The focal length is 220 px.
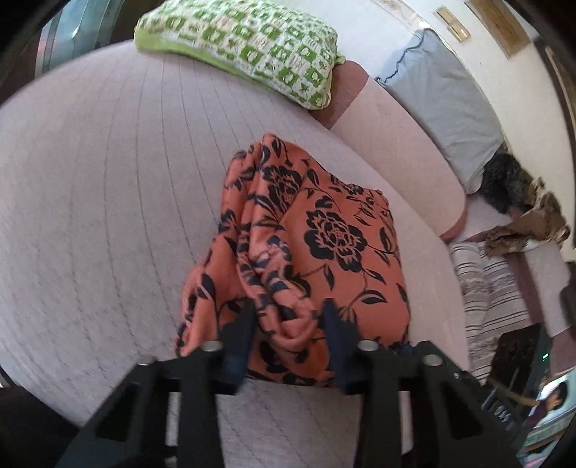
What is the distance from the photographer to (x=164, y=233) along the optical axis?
0.561ft

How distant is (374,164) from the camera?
60.2 cm

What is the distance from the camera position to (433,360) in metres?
0.062

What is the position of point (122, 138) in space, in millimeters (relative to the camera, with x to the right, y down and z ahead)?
(-192, -127, 179)

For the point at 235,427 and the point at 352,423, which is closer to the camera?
the point at 235,427

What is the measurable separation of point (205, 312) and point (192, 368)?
0.058 metres

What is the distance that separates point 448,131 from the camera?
0.550m

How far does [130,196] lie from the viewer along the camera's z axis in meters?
0.164

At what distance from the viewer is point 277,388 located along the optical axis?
0.158m

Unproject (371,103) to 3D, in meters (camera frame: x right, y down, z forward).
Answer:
(0.225, -0.393, 0.479)

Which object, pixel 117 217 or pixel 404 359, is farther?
pixel 117 217

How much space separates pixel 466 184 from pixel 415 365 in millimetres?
950

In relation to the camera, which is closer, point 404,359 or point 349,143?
point 404,359

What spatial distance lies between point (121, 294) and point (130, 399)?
4.19 inches

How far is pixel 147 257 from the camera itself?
0.500ft

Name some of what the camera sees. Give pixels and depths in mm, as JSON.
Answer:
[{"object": "bed", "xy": [108, 180], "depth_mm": 154}]

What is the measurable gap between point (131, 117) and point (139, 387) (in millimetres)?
306

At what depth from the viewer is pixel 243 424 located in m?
0.127
